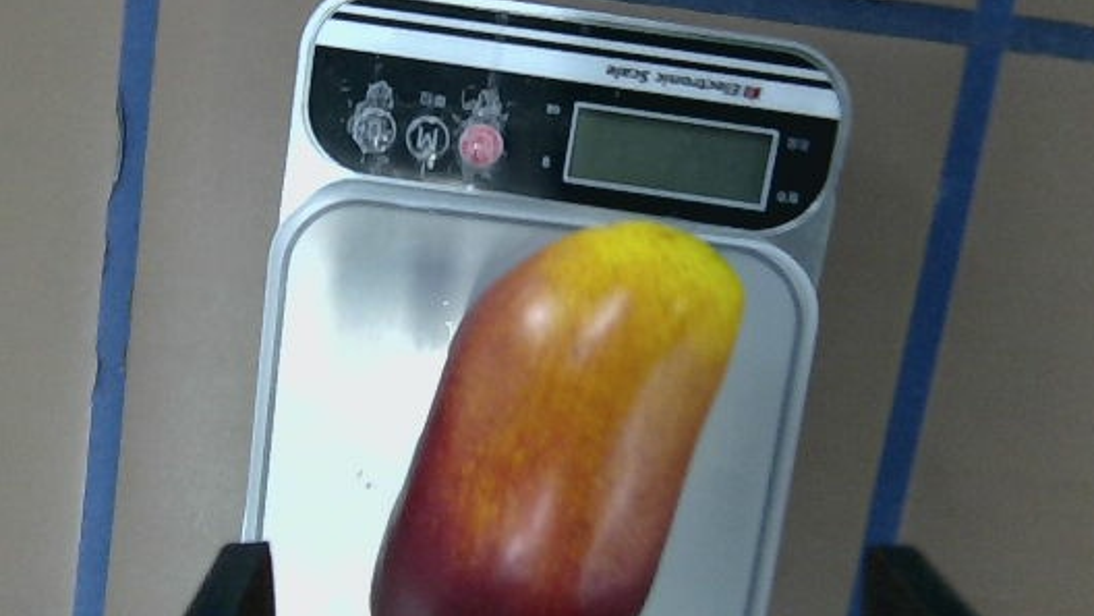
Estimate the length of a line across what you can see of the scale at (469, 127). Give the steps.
True span ≈ 14.6 cm
Opposite edges: (265, 335), (800, 413)
Span in the image = √((800 − 265)² + (413 − 335)²) = 541 px
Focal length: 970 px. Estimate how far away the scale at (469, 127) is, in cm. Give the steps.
Depth = focal length × true span ÷ span in the image = 970 × 14.6 ÷ 541 = 26.2 cm
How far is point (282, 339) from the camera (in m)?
0.27
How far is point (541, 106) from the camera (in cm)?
26.8
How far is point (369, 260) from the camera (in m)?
0.26
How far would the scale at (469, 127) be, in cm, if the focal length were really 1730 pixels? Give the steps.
Depth = focal length × true span ÷ span in the image = 1730 × 14.6 ÷ 541 = 46.7 cm
